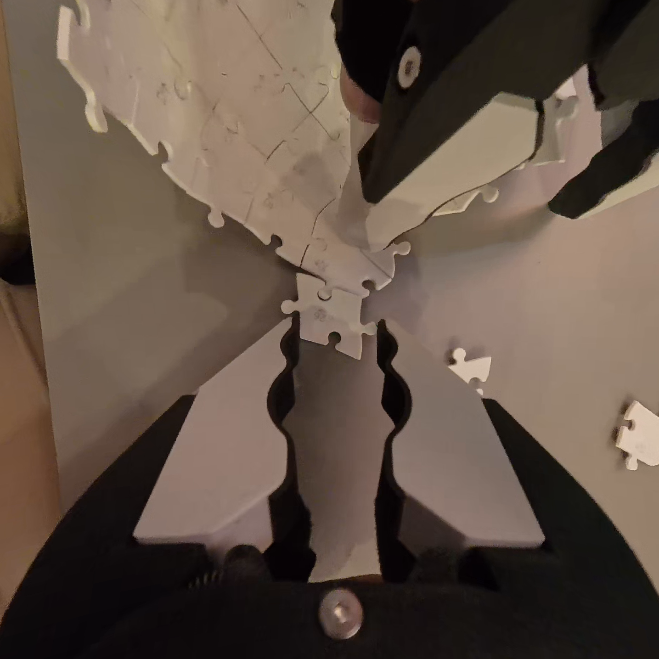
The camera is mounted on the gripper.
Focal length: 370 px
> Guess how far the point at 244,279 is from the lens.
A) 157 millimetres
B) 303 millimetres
A)
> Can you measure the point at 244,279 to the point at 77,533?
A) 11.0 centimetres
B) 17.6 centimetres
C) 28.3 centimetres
A)
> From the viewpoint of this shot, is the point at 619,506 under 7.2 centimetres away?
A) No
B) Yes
A)
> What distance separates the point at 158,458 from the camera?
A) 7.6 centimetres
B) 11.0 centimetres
A)
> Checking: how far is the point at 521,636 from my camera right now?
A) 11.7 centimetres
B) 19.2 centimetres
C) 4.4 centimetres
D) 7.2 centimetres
C)
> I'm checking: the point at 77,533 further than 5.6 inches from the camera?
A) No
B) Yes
A)
